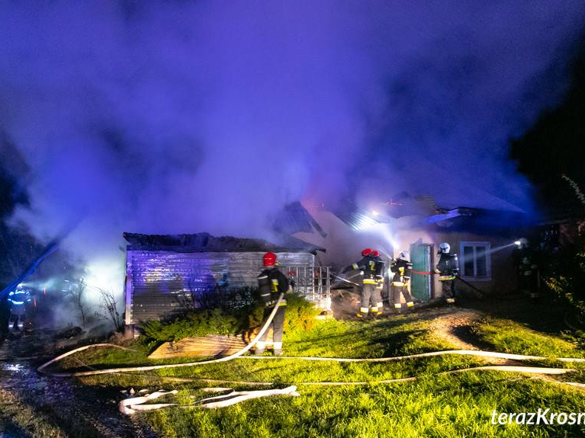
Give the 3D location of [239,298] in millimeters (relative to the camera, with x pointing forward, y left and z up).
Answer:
(9395, 1487, -2251)

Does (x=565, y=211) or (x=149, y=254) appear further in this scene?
(x=565, y=211)

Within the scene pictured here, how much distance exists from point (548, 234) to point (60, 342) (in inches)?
621

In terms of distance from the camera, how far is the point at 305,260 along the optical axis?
392 inches

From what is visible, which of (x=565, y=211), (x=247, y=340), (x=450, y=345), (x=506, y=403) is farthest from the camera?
(x=565, y=211)

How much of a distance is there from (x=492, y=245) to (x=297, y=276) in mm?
7630

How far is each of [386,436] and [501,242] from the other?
11809mm

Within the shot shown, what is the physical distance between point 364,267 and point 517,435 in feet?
20.9

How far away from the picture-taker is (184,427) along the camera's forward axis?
3.28 m

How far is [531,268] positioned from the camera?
1065cm

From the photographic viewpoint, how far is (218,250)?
9340 millimetres

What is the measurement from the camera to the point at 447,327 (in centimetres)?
639

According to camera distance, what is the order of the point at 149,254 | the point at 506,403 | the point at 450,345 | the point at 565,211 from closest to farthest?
the point at 506,403, the point at 450,345, the point at 149,254, the point at 565,211

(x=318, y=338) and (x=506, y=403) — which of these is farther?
(x=318, y=338)

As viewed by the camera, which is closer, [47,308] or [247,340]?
[247,340]

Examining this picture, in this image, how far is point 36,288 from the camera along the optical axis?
1425cm

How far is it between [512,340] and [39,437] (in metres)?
6.14

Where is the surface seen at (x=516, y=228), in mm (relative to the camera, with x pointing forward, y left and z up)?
(12443, -8491, -385)

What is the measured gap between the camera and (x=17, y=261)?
2140 cm

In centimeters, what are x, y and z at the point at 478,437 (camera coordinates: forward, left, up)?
(276, -156, -183)

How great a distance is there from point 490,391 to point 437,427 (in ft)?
3.18

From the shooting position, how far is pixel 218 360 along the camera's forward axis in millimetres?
5760

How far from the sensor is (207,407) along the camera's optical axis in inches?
146
